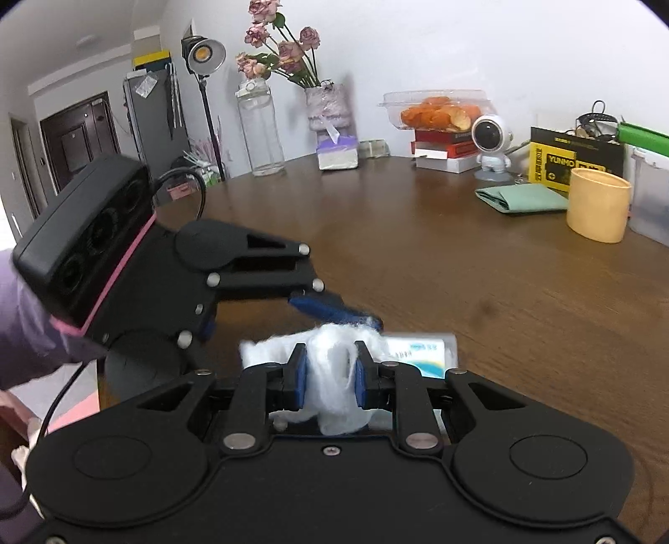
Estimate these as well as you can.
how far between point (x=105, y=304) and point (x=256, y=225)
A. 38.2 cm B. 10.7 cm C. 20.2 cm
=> A
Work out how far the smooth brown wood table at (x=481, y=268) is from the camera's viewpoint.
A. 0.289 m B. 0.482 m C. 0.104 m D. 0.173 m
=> A
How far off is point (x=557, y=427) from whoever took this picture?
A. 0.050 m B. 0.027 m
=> A
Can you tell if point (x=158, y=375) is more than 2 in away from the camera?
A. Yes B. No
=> A
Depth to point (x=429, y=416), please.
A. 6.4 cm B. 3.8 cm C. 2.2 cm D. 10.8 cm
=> A
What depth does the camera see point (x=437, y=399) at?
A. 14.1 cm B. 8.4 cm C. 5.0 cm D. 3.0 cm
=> B
